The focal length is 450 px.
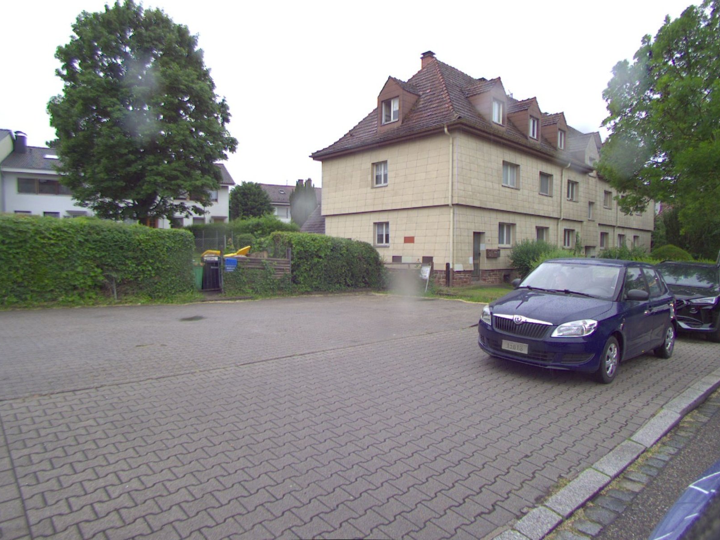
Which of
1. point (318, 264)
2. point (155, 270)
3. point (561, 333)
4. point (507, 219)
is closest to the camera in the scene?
point (561, 333)

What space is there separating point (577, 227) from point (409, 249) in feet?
41.4

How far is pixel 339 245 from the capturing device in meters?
16.9

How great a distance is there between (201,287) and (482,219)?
11.5 metres

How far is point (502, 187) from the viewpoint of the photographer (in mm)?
19677

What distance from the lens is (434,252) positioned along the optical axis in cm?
1835

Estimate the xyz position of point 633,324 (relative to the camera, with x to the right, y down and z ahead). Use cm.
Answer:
(342, 66, 573)

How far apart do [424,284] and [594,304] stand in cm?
1153

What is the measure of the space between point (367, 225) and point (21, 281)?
45.3ft

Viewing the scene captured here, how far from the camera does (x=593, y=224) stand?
90.1 feet

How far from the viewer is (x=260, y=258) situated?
1437 centimetres

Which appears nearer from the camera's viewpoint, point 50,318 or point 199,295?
point 50,318

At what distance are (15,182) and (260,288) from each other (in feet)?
111

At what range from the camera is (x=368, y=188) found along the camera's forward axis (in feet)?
68.0

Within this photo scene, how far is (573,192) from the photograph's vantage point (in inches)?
1075

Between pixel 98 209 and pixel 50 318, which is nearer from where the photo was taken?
pixel 50 318

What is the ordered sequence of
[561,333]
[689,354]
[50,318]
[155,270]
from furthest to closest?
[155,270]
[50,318]
[689,354]
[561,333]

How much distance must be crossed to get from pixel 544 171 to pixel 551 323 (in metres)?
19.8

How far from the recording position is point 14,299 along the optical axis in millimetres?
9836

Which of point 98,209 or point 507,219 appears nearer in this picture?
point 507,219

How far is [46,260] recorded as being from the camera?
1035cm

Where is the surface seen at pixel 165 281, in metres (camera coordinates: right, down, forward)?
(-5.41, 0.29, 12.23)

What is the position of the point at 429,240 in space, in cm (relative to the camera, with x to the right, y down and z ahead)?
(284, -117, 1854)
